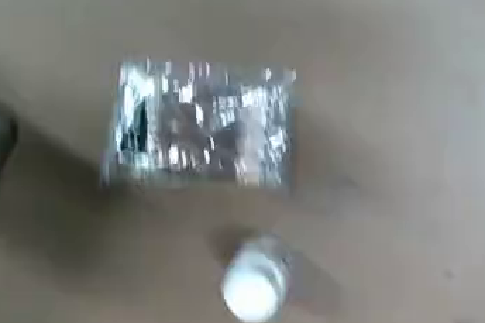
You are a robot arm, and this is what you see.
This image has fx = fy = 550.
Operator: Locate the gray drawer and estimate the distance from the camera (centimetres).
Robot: I don't see the gray drawer anywhere in the frame.
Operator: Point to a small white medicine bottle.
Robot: [254, 281]
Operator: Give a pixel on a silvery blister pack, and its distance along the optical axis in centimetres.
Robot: [203, 124], 34.1 cm
